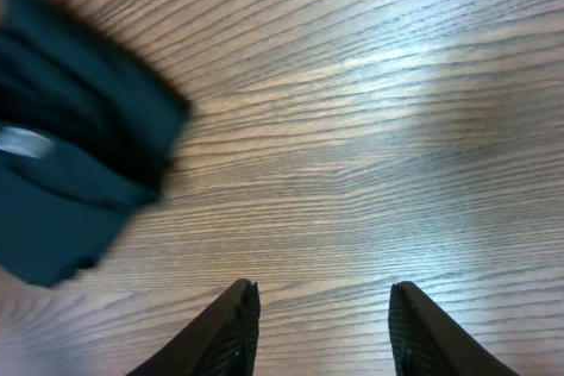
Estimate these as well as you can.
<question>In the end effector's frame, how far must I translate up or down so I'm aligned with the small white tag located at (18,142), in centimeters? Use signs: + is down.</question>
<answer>4.7</answer>
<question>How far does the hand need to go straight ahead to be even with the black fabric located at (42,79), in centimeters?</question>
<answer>23.0</answer>
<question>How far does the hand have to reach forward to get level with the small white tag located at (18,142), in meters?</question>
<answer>0.222</answer>
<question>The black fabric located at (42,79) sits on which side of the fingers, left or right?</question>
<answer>left</answer>
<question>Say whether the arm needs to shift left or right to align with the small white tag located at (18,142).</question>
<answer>left</answer>
